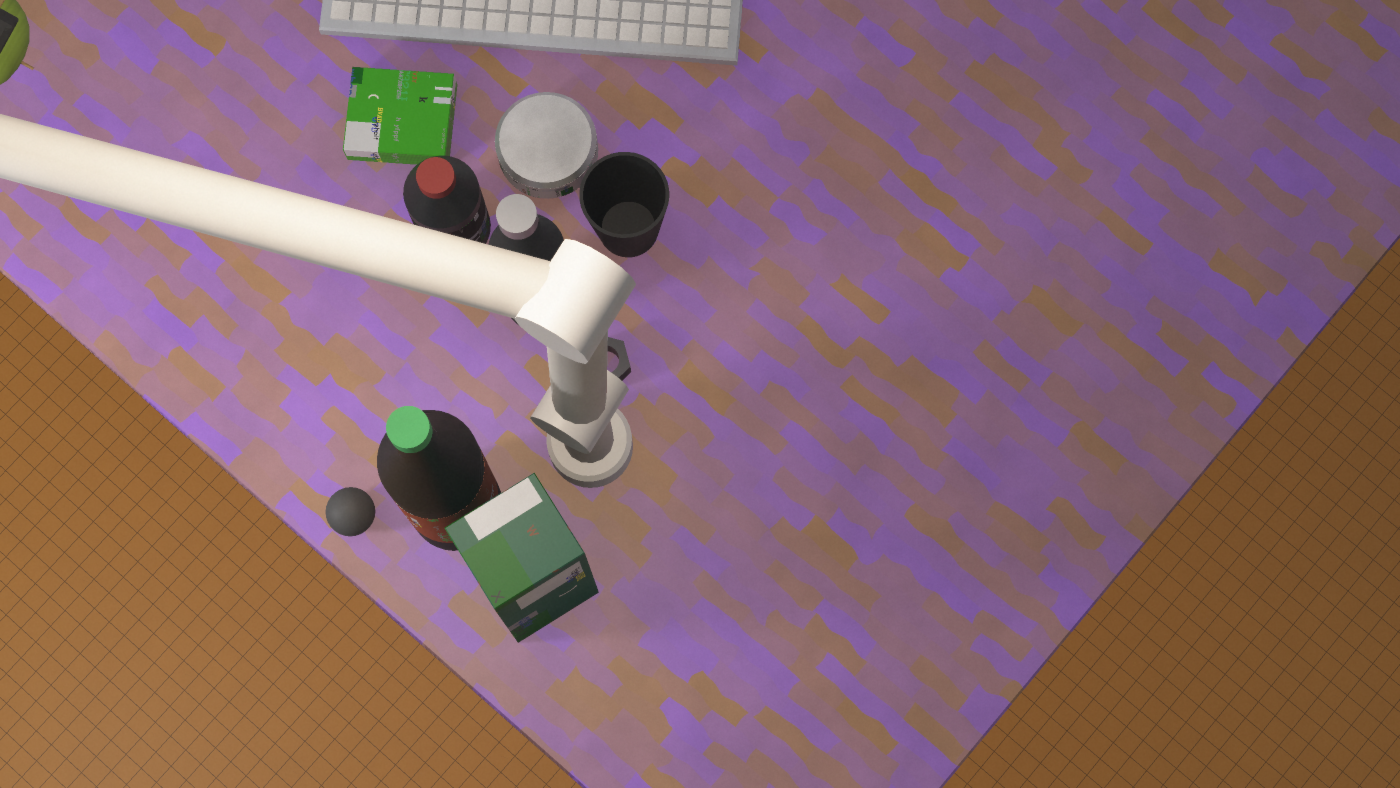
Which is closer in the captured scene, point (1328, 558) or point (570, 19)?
point (570, 19)

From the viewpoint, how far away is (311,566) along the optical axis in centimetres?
252.0

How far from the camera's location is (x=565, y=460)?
1848 mm

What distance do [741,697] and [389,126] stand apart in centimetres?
55.7

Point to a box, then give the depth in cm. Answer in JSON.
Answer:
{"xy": [524, 557], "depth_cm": 166.1}

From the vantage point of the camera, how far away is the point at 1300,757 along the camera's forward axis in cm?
246.5

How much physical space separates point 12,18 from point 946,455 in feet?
2.63

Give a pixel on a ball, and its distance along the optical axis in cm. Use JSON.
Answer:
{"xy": [350, 511], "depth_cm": 183.5}

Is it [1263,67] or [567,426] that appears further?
[1263,67]

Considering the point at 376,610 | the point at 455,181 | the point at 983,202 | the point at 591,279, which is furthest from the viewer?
the point at 376,610

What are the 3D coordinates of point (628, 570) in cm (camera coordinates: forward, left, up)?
(186.2, 5.8, -14.3)

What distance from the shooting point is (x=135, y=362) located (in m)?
1.91

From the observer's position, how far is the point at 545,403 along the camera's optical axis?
1710mm

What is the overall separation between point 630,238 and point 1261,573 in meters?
1.00

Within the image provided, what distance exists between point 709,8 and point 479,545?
0.55 metres

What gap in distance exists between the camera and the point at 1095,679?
2486 mm

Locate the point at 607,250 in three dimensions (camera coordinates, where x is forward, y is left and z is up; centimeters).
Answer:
(192.3, 7.8, 12.0)

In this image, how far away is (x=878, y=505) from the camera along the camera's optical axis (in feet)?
6.14

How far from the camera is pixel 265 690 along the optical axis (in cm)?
249.0
